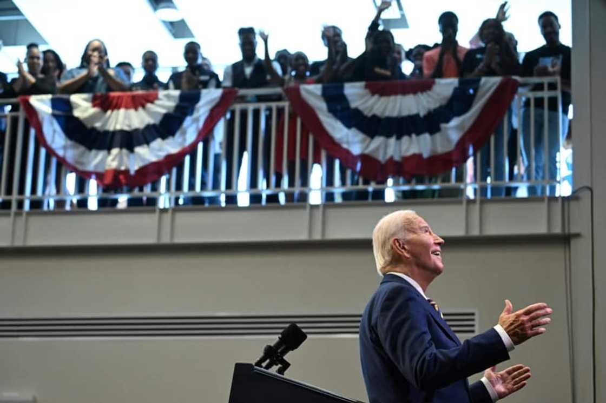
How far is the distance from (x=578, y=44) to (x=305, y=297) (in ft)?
7.87

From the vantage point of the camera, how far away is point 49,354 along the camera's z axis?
23.4ft

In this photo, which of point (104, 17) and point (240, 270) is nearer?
point (240, 270)

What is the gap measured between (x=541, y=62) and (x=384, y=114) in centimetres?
107

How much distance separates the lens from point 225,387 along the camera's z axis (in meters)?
6.80

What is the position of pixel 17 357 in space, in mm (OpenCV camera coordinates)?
(-1940, 1065, 7168)

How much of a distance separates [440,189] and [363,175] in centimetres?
51

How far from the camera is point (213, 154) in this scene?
723 cm

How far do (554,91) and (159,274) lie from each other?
2.88 metres

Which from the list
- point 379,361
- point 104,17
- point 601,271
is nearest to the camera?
point 379,361

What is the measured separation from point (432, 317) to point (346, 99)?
408cm

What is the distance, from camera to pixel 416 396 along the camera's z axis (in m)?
3.04

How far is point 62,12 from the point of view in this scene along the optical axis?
11055 mm

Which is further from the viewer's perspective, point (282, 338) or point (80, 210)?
point (80, 210)

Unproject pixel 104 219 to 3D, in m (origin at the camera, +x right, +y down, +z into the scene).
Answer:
(-1.35, 0.12, 7.20)

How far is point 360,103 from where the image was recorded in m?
7.03

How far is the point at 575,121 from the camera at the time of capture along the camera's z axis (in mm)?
6641

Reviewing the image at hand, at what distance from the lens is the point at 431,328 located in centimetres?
309

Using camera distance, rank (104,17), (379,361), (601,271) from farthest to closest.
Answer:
(104,17) > (601,271) > (379,361)

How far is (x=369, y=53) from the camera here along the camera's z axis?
712cm

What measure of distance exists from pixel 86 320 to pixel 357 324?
185 cm

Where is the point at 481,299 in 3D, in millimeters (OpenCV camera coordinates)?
(1110, 612, 6566)

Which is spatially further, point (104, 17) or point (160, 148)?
point (104, 17)
